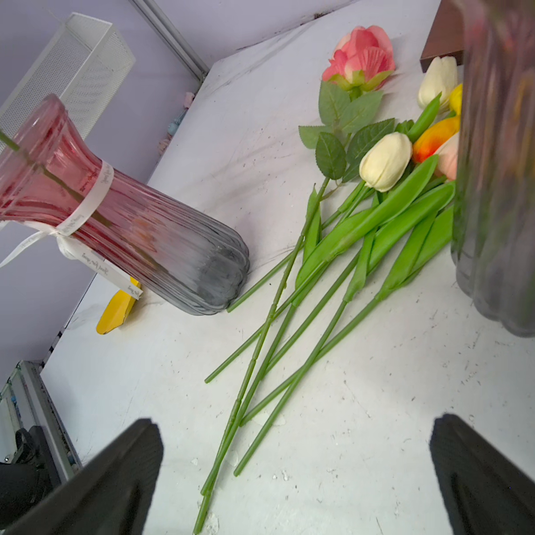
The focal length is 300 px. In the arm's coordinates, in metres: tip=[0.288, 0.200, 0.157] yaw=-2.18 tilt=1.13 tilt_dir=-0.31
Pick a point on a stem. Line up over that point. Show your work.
Stem: pixel (317, 350)
Spot straight below the gripper: (409, 453)
Gap right in the picture ≈ -0.061 m
Gap up in the picture ≈ 0.071 m
Picture right, in the arm's axes = (cos(yaw), sin(yaw)) = (cos(-2.18), sin(-2.18)) = (-0.572, -0.820)
Picture up, in the arm's axes = (-sin(yaw), cos(yaw)) = (0.820, -0.572)
Move = gap right × picture right + gap up × picture up = -0.061 × (-0.572, -0.820) + 0.071 × (0.820, -0.572) = (0.093, 0.009) m
New position = tip + move = (0.288, 0.200) + (0.093, 0.009) = (0.381, 0.209) m
Length of the move = √(0.093² + 0.009²) = 0.093 m
Lined up already (within 0.02 m)? 0.093 ≥ 0.02, so no
